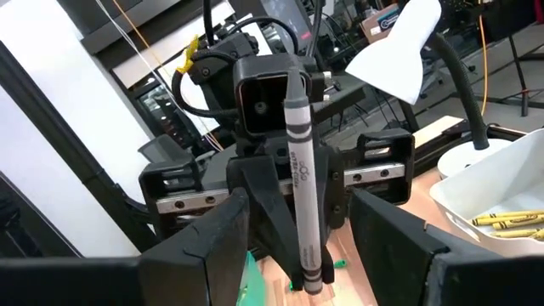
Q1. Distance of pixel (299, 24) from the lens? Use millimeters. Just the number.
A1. 970

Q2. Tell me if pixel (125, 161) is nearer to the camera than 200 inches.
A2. yes

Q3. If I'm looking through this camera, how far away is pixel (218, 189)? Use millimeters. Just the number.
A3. 188

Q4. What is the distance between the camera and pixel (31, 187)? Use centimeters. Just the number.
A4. 221.5

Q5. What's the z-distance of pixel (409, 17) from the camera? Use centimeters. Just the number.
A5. 42.6

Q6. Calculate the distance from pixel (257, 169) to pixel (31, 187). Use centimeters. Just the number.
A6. 286.6

